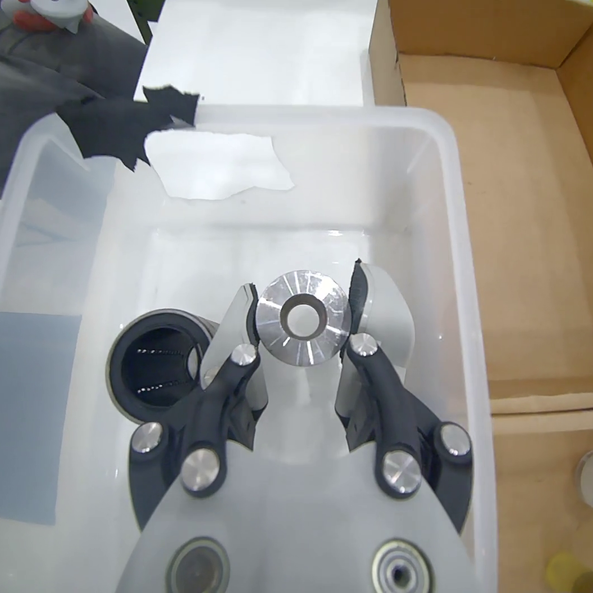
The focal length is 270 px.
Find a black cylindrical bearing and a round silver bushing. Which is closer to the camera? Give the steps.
Black cylindrical bearing: pixel (152, 365), depth: about 13.4 cm
Round silver bushing: pixel (304, 328), depth: about 11.4 cm
Comparison: 11.4 < 13.4
Answer: round silver bushing
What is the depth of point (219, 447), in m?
0.06
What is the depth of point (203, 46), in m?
0.26
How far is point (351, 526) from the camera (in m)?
0.05
